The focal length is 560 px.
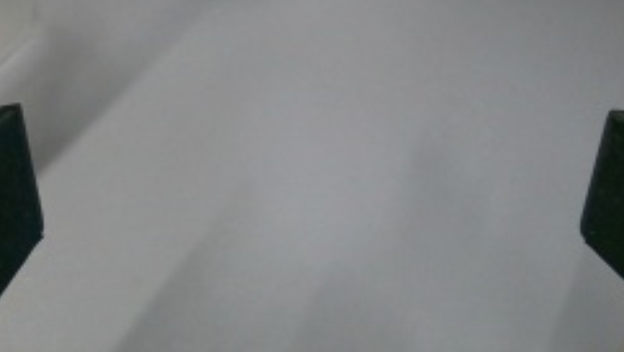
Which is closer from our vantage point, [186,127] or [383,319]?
[383,319]

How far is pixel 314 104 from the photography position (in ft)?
0.536

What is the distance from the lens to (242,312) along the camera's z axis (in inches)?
5.20

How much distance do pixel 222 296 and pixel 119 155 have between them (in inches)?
1.97

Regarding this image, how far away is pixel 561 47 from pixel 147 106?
13.0 centimetres

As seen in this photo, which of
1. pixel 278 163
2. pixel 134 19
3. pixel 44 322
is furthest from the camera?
pixel 134 19

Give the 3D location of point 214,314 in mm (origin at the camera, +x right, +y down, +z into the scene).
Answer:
(-23, 32, 131)

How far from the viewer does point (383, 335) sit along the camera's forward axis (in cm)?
13.1

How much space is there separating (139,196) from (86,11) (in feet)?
0.244

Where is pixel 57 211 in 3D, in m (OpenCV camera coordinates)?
(-0.067, 0.009, 0.142)

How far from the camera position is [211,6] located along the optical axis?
0.181 m

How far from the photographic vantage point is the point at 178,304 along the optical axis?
0.433 feet

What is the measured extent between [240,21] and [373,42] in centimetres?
4.4

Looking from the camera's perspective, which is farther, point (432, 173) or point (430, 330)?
point (432, 173)

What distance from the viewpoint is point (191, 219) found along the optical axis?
0.469ft

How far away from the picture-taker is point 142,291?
133 mm

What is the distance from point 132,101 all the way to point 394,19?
0.088 m

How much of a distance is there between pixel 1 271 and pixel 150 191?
0.071 m

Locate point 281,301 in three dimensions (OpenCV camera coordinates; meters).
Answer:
(-0.008, 0.029, 0.134)

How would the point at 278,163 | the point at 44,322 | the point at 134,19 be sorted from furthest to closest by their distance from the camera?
1. the point at 134,19
2. the point at 278,163
3. the point at 44,322

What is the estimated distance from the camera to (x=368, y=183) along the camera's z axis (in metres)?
0.151

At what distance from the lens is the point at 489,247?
144mm

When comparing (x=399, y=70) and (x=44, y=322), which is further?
(x=399, y=70)
